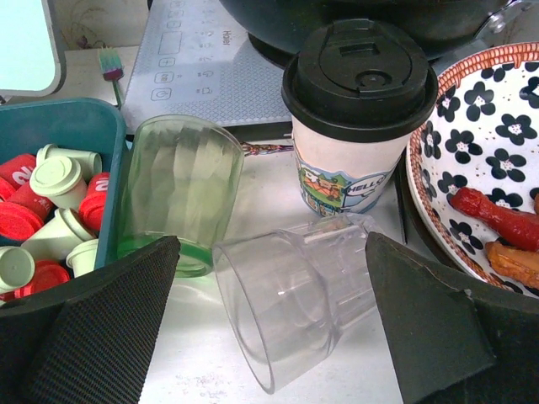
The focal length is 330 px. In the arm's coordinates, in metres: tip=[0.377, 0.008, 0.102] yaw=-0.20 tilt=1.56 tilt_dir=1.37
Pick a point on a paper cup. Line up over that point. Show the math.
Paper cup: at (56, 239)
Where the gripper would land: (265, 289)
Gap right in the picture ≈ -0.148 m
Gap up in the picture ≈ 0.045 m
Picture right, in the arm's axes = (cos(yaw), sin(yaw)) = (cos(-0.20), sin(-0.20)) = (0.980, -0.199)
Picture up, in the arm's axes = (-sin(yaw), cos(yaw)) = (0.199, 0.980)
Move = gap right × picture right + gap up × picture up = -0.148 × (0.980, -0.199) + 0.045 × (0.199, 0.980) = (-0.136, 0.074) m
Target = tip + move = (0.377, 0.008) + (-0.136, 0.074) = (0.241, 0.082) m
Distance to move = √((-0.136)² + 0.074²) = 0.155 m
Already lined up (within 0.02 m)? 0.155 ≥ 0.02, so no
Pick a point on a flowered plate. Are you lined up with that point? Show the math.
Flowered plate: at (477, 142)
Where the gripper would land: (265, 289)
Gap right in the picture ≈ 0.158 m
Gap up in the picture ≈ 0.111 m
Picture right, in the arm's axes = (cos(yaw), sin(yaw)) = (cos(-0.20), sin(-0.20)) = (0.980, -0.199)
Picture up, in the arm's axes = (-sin(yaw), cos(yaw)) = (0.199, 0.980)
Move = gap right × picture right + gap up × picture up = 0.158 × (0.980, -0.199) + 0.111 × (0.199, 0.980) = (0.177, 0.077) m
Target = tip + move = (0.377, 0.008) + (0.177, 0.077) = (0.554, 0.085) m
Distance to move = √(0.177² + 0.077²) = 0.193 m
Lined up (within 0.02 m)? 0.193 ≥ 0.02, so no
